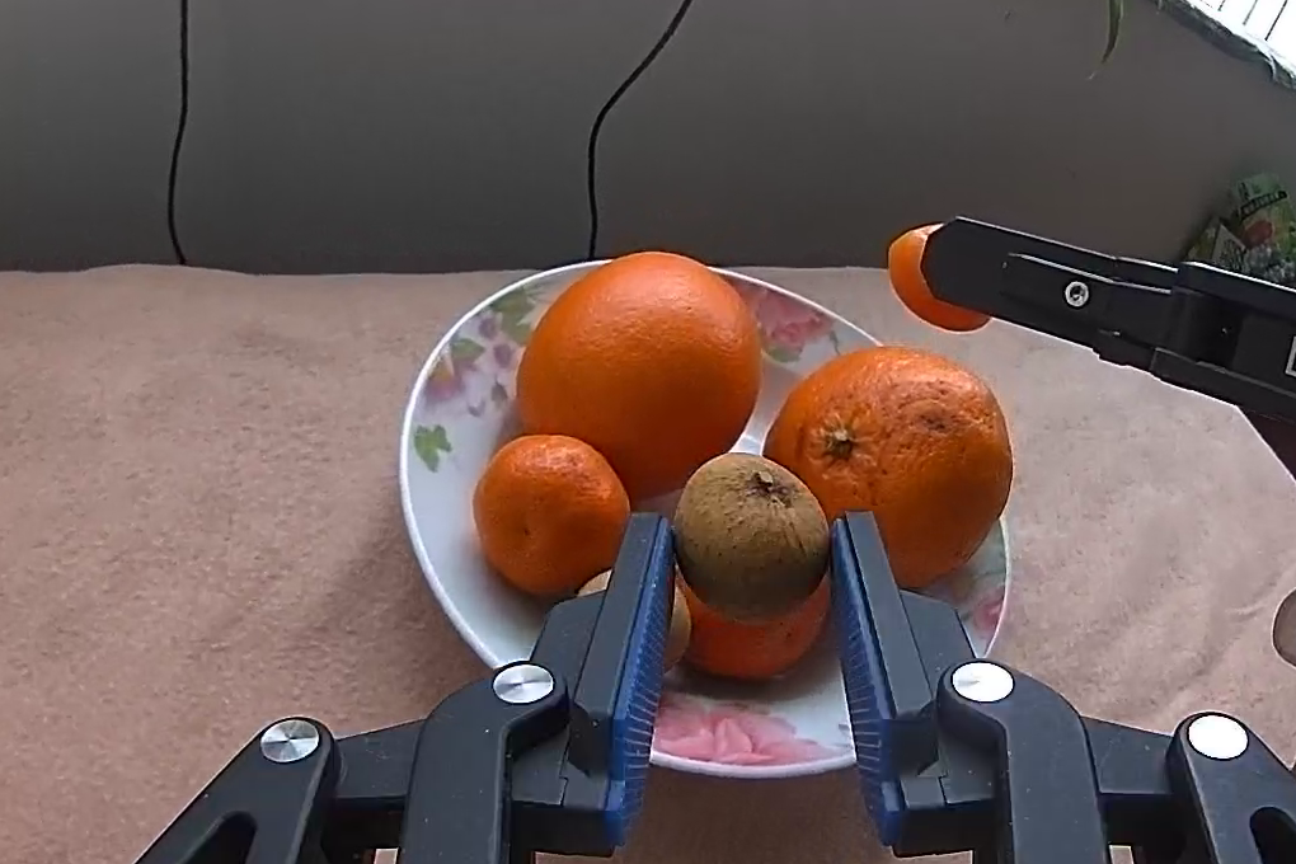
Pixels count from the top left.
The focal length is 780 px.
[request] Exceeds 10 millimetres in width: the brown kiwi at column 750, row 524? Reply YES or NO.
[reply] YES
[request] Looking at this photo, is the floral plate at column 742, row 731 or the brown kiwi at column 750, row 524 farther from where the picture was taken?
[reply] The floral plate
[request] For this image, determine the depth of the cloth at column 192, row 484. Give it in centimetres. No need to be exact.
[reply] 18 centimetres
